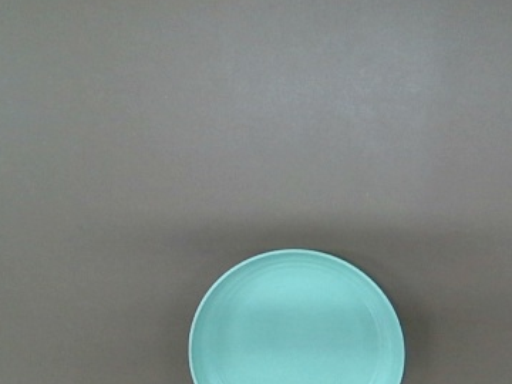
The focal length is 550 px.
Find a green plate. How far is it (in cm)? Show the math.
Location: (297, 339)
Edge pixels: (189, 352), (403, 352)
Span in pixels = 403 - 189 = 214 px
Actual span ~ 19.5 cm
Distance from the camera = focal length * actual span / span in pixels = 550 * 19.5 / 214 = 50.1 cm
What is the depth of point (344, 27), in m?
0.49
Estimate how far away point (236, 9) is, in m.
0.49
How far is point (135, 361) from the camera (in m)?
0.54
